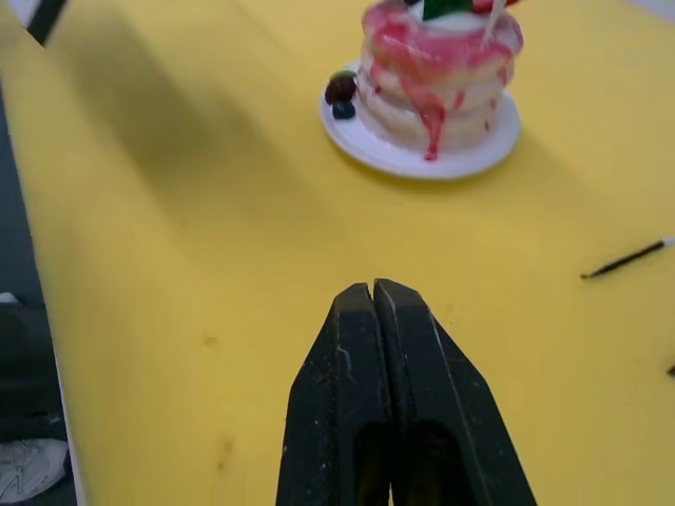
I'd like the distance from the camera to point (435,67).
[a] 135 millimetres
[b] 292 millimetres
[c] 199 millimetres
[c] 199 millimetres
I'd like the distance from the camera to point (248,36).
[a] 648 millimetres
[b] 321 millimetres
[b] 321 millimetres
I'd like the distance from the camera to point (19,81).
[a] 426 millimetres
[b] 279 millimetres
[b] 279 millimetres
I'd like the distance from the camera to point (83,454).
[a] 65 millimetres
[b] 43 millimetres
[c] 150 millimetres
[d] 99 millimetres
[c] 150 millimetres
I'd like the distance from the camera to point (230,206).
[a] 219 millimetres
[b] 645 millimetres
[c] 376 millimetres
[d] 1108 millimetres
[a] 219 millimetres
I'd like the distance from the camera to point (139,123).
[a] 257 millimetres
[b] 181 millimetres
[a] 257 millimetres
